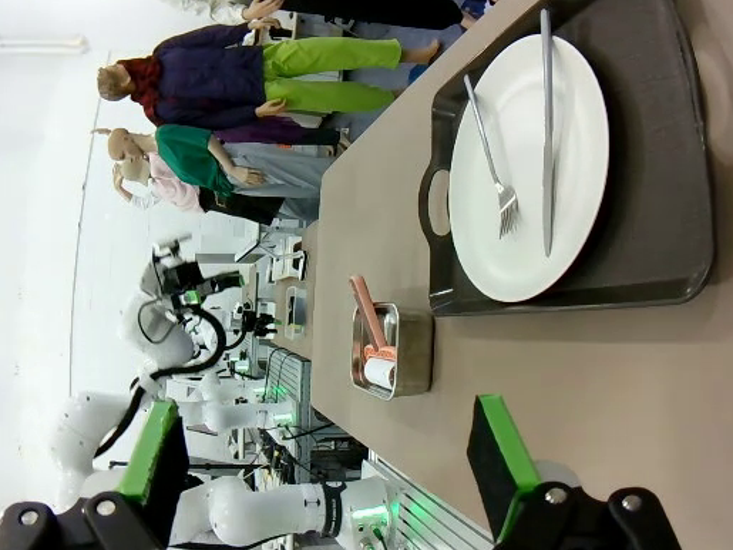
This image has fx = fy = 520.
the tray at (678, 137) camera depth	315 millimetres
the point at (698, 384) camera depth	292 millimetres
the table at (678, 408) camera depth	305 millimetres
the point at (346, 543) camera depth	1082 millimetres
